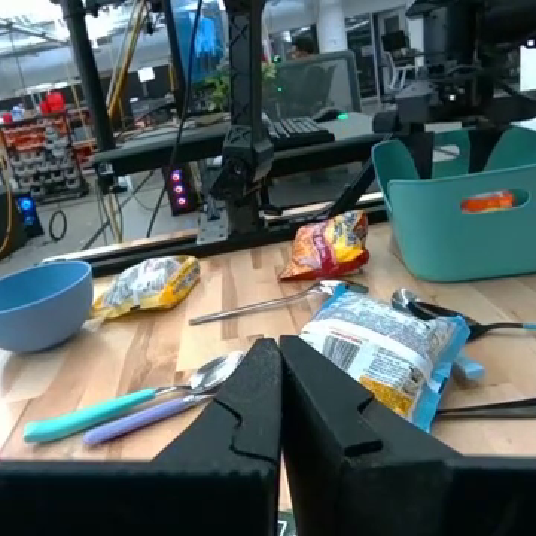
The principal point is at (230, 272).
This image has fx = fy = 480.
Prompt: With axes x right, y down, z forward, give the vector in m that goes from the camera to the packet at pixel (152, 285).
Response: (-0.093, 0.015, 0.575)

